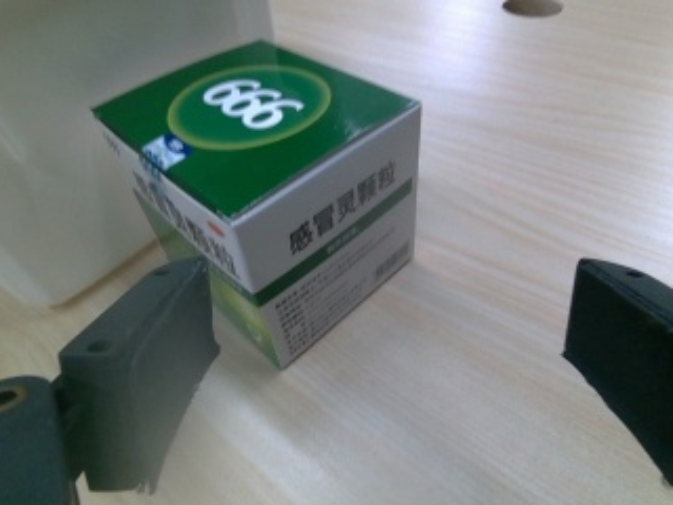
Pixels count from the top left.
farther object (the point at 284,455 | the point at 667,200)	the point at 667,200
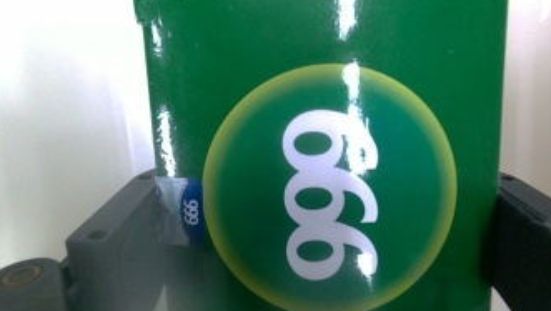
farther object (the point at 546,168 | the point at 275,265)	the point at 546,168
